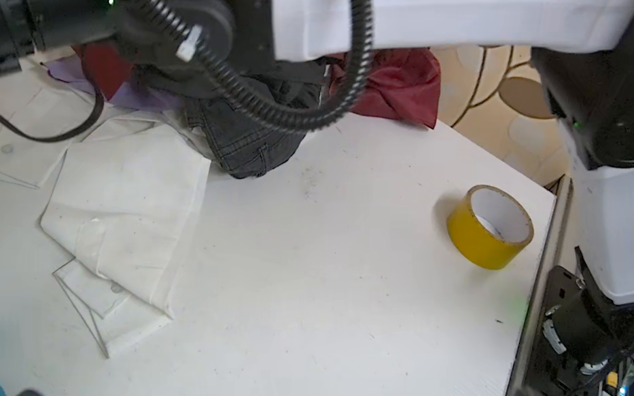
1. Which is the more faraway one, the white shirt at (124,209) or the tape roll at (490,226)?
It would be the tape roll.
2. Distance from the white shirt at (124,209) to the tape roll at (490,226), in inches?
Around 16.7 inches.
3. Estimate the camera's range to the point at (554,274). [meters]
The camera is 0.617 meters from the point at (554,274).
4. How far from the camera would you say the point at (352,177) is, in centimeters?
Roughly 61.5 centimeters.
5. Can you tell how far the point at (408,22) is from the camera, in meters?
0.231 meters or so.
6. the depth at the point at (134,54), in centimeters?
The point at (134,54) sits about 22.3 centimeters away.
